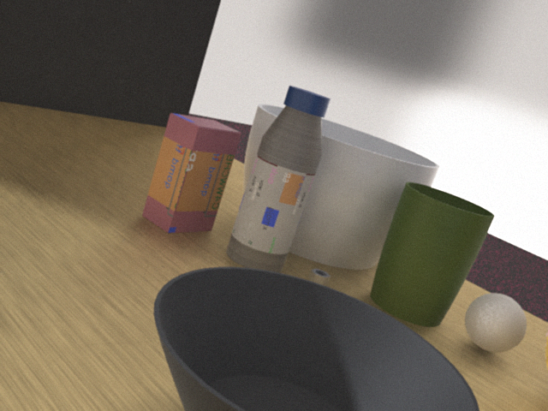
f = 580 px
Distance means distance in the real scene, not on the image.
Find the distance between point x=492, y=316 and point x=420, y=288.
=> About 1.9 inches
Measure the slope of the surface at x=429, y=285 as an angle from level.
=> About 86 deg
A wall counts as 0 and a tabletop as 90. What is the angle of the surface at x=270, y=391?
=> About 90 deg
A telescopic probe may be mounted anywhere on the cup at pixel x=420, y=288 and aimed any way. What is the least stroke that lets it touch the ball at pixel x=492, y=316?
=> About 0.4 inches
